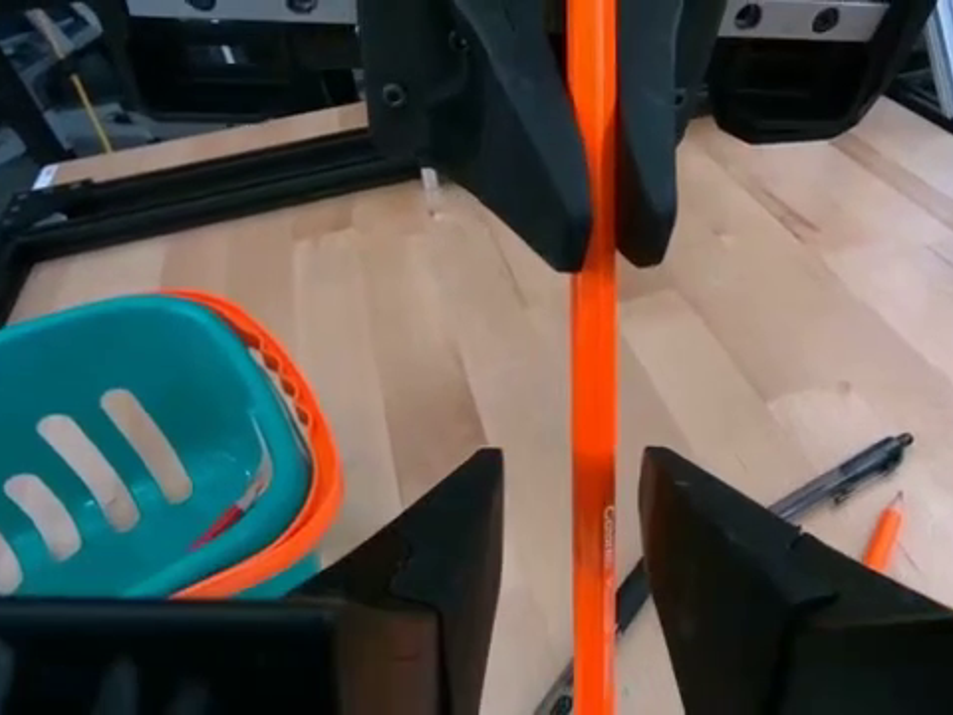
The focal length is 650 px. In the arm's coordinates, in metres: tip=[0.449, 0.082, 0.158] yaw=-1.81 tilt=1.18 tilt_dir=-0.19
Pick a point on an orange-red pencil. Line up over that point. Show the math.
Orange-red pencil: pixel (590, 378)
Going straight down, the gripper lands at: (575, 476)
Gap right in the image ≈ 0.004 m
Gap up in the image ≈ 0.009 m
Image right, in the arm's axes = (cos(yaw), sin(yaw)) = (cos(-1.81), sin(-1.81)) = (-0.237, -0.972)
Image up, in the arm's axes = (-sin(yaw), cos(yaw)) = (0.972, -0.237)
Move = gap right × image right + gap up × image up = 0.004 × (-0.237, -0.972) + 0.009 × (0.972, -0.237) = (0.008, -0.006) m
Target = tip + move = (0.449, 0.082) + (0.008, -0.006) = (0.457, 0.076) m
Length of the move = √(0.008² + (-0.006)²) = 0.010 m
Lined up before moving (within 0.02 m)? 0.010 < 0.02, so yes
